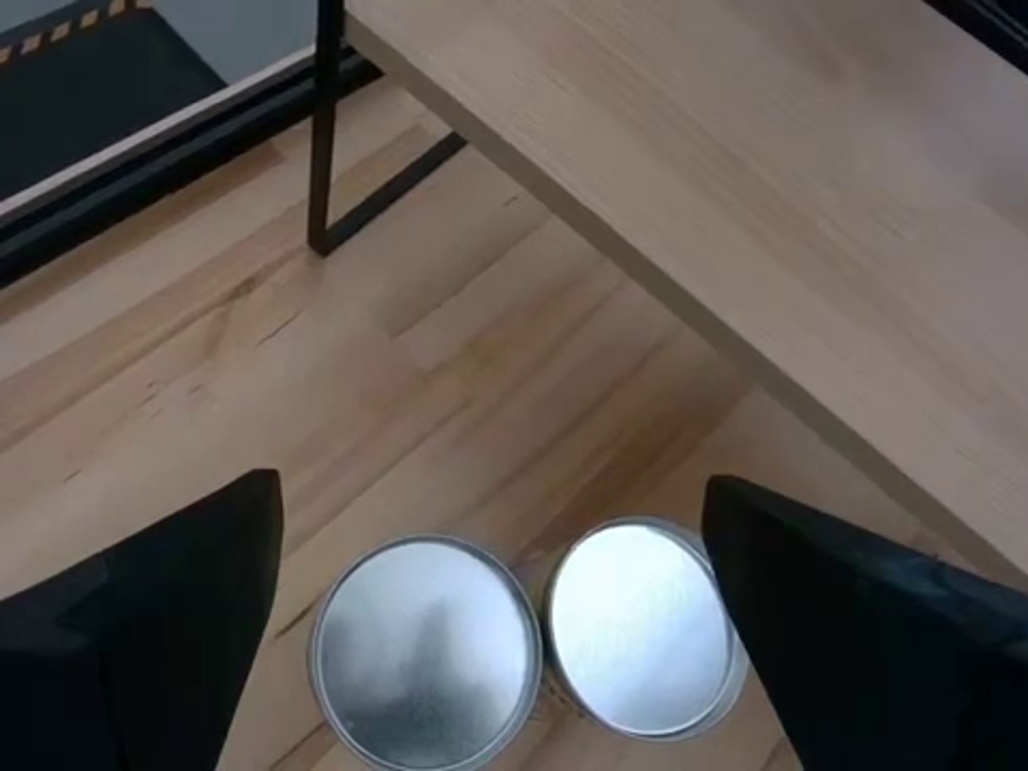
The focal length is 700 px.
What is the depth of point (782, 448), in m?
0.363
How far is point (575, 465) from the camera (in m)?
0.338
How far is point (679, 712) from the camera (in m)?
0.212
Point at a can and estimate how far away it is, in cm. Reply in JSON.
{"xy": [425, 643], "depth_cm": 20.6}
